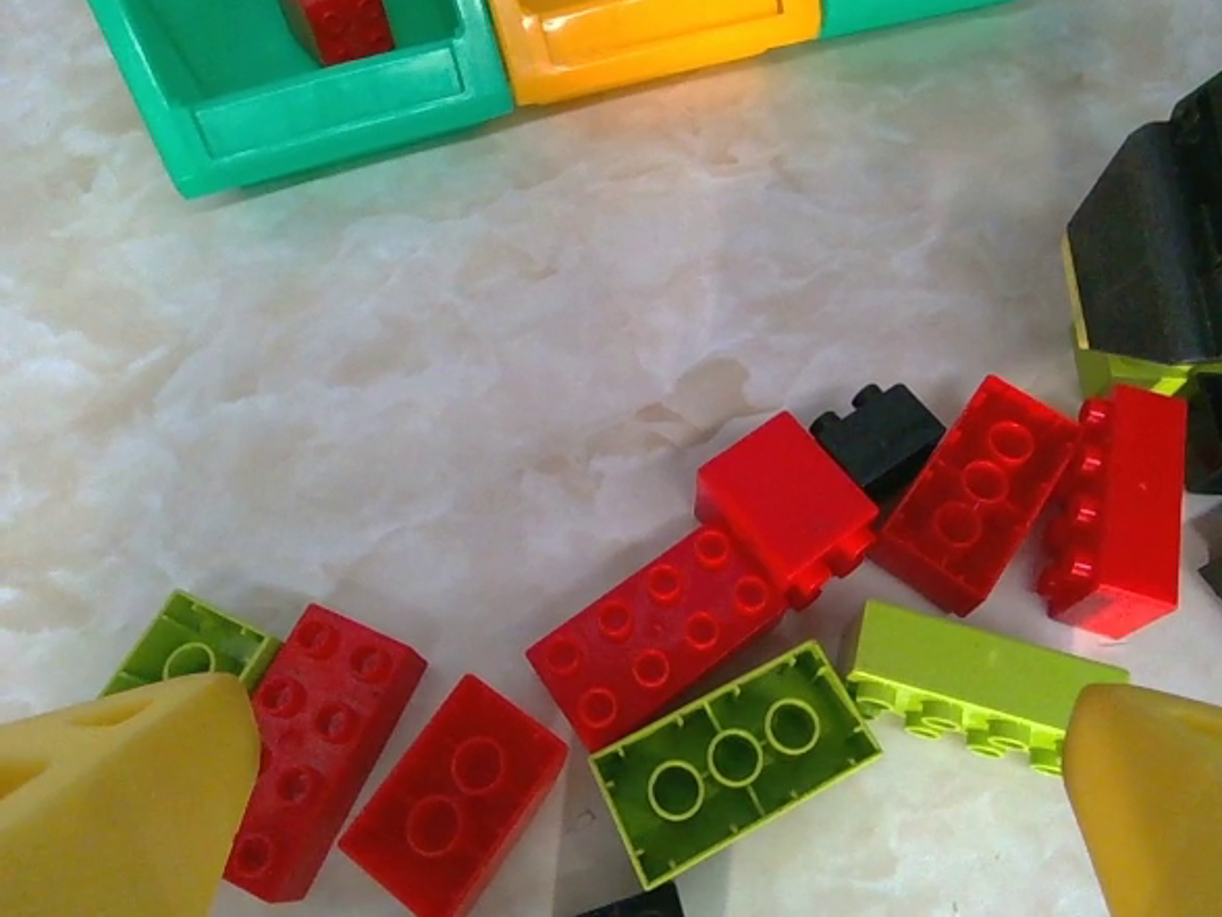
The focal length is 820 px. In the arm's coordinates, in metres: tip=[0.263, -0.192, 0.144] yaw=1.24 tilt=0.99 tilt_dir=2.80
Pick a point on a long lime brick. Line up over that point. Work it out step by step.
Long lime brick: at (745, 751)
Where the gripper would land: (647, 815)
Error right in the image ~ 0.024 m
Error up in the image ~ 0.014 m
Image right, in the arm's axes = (cos(yaw), sin(yaw)) = (cos(1.24), sin(1.24)) = (0.325, 0.946)
Image up, in the arm's axes = (-sin(yaw), cos(yaw)) = (-0.946, 0.325)
Move = error right * image right + error up * image up = 0.024 * (0.325, 0.946) + 0.014 * (-0.946, 0.325) = (-0.005, 0.027) m
Target = tip + move = (0.263, -0.192) + (-0.005, 0.027) = (0.258, -0.165) m
Distance to move = sqrt((-0.005)**2 + 0.027**2) = 0.027 m
Lined up to begin with (within 0.02 m)? 0.027 >= 0.02, so no
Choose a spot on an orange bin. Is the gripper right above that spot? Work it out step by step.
Orange bin: at (603, 3)
Where the gripper would land: (647, 815)
Error right in the image ~ -0.019 m
Error up in the image ~ 0.262 m
Image right, in the arm's axes = (cos(yaw), sin(yaw)) = (cos(1.24), sin(1.24)) = (0.325, 0.946)
Image up, in the arm's axes = (-sin(yaw), cos(yaw)) = (-0.946, 0.325)
Move = error right * image right + error up * image up = -0.019 * (0.325, 0.946) + 0.262 * (-0.946, 0.325) = (-0.254, 0.067) m
Target = tip + move = (0.263, -0.192) + (-0.254, 0.067) = (0.009, -0.125) m
Distance to move = sqrt((-0.254)**2 + 0.067**2) = 0.263 m
Lined up (within 0.02 m)? 0.263 >= 0.02, so no
